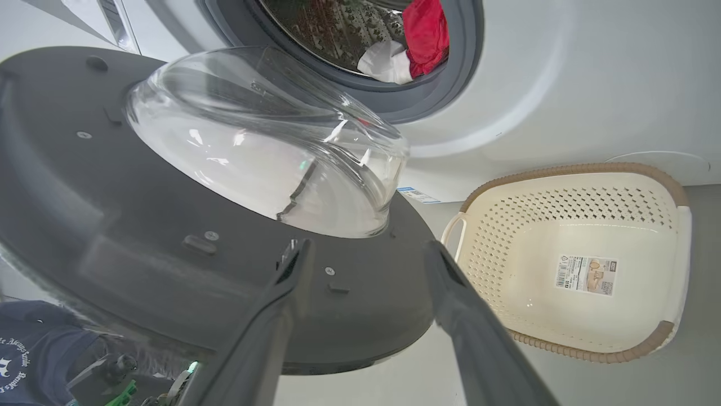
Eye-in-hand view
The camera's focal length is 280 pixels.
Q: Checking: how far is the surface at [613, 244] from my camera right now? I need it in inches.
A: 15.6 inches
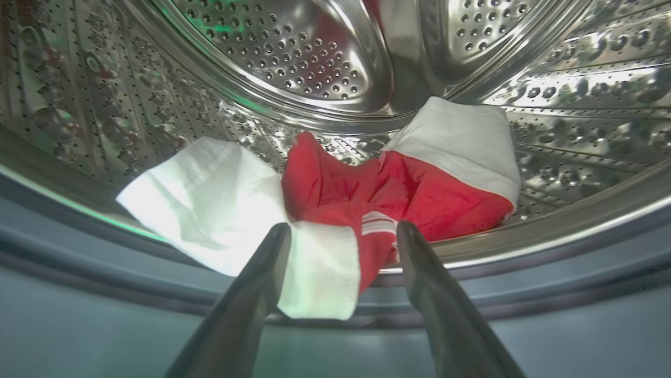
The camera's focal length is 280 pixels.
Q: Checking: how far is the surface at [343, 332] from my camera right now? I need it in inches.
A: 5.3 inches
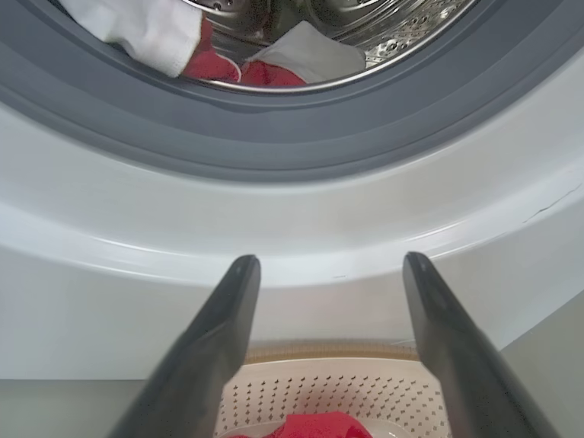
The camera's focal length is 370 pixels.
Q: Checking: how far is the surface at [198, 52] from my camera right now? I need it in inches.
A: 8.9 inches
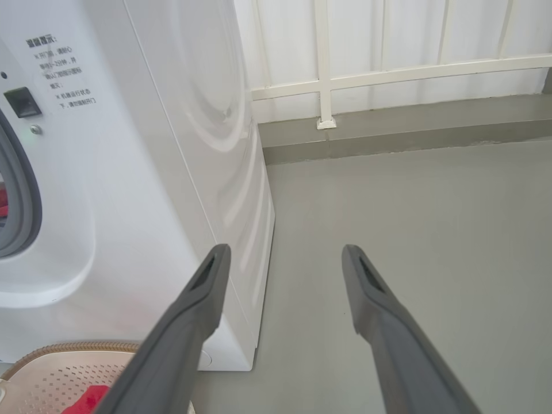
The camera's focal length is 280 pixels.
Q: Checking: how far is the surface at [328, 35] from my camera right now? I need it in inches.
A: 33.6 inches
